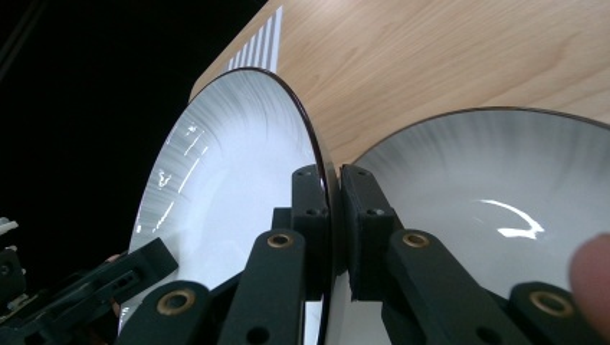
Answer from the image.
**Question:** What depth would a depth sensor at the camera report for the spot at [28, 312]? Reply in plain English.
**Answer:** In camera coordinates, the spot at [28, 312] has a depth of 19.2 cm.

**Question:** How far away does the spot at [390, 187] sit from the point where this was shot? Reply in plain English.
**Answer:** Measured from the camera, the spot at [390, 187] is 17.4 cm away.

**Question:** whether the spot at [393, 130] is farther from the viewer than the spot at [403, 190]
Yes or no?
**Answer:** yes

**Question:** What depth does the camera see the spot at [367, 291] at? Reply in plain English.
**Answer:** The spot at [367, 291] sits 7.6 cm from the camera.

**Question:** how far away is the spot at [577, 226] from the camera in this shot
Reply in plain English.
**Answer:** The camera depth at the spot at [577, 226] is 11.6 cm.

